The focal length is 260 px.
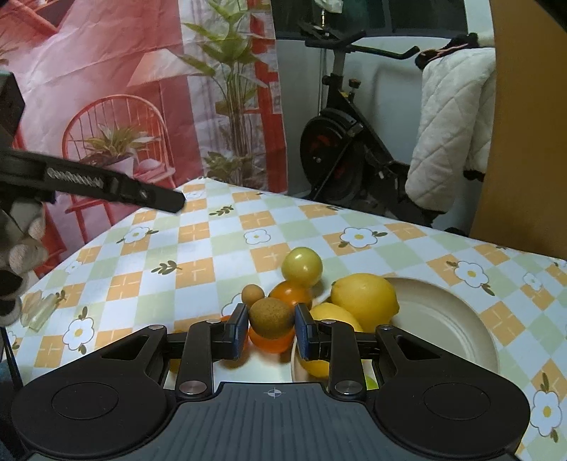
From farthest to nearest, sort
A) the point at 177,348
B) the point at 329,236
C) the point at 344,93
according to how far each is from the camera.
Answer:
the point at 344,93 > the point at 329,236 > the point at 177,348

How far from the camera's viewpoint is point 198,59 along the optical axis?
752 mm

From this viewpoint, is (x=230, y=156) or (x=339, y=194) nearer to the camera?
(x=230, y=156)

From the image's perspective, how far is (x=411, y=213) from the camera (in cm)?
93.4

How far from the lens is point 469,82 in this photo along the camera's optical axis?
0.408 meters

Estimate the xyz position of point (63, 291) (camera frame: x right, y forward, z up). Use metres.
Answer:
(-0.341, 0.329, -0.071)

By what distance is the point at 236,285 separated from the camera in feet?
1.051

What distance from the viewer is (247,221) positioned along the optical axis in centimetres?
44.5

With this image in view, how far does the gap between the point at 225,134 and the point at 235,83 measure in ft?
0.696

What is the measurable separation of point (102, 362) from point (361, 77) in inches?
59.50

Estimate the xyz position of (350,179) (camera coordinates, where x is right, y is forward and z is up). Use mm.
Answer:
(367, 1182, 321)

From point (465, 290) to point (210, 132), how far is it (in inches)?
37.75

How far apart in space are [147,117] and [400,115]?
3.709 ft

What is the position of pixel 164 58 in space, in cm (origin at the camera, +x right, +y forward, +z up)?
(-37.6, 69.1, 66.0)

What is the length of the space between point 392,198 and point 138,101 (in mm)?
1040

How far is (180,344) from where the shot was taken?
3.43 inches

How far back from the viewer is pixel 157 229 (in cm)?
45.4

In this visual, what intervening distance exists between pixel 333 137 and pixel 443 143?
0.661 m

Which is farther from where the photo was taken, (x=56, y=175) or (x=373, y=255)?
(x=373, y=255)

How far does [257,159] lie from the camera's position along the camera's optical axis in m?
1.082

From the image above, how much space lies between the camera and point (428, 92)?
56.6 centimetres

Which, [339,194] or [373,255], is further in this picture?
[339,194]

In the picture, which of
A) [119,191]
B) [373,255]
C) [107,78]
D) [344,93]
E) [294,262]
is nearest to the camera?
[119,191]
